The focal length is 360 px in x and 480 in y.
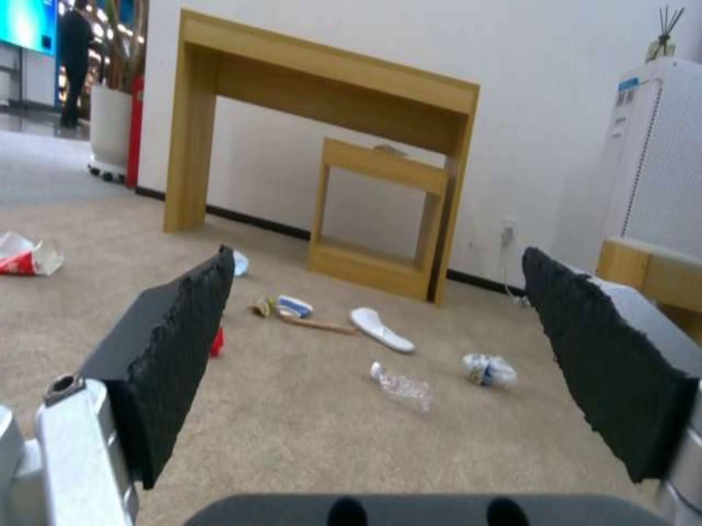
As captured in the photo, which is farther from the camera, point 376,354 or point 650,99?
point 650,99

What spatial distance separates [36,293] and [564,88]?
8.478 feet

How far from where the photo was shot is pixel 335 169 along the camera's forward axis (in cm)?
224.6

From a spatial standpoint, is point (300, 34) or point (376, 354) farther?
point (300, 34)

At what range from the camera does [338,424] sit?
2.444 ft

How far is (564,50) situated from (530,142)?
1.448 ft

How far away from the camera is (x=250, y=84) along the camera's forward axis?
190.3cm

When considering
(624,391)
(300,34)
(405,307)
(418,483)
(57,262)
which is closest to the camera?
(624,391)

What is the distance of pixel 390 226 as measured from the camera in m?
2.261

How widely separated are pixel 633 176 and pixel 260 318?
168.0 centimetres

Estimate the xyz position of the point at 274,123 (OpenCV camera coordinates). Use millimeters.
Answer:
(-497, -663, 2237)

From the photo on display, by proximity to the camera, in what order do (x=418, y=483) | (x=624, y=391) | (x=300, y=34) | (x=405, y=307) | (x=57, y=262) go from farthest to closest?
(x=300, y=34) > (x=405, y=307) > (x=57, y=262) > (x=418, y=483) > (x=624, y=391)

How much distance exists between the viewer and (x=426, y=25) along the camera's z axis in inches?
83.41

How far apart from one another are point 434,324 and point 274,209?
1.270m

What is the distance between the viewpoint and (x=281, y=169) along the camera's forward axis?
2.260 metres

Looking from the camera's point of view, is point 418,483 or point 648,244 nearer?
point 418,483

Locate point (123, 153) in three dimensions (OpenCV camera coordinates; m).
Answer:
(-1.619, -0.578, 2.469)

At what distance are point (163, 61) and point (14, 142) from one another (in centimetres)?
187.6

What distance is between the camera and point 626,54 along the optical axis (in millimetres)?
2089

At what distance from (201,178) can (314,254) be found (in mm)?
785

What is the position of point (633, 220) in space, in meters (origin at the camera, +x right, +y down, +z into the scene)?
(1.269, -0.142, 1.582)

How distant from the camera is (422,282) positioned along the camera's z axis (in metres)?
1.664

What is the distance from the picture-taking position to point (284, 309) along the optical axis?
3.713ft
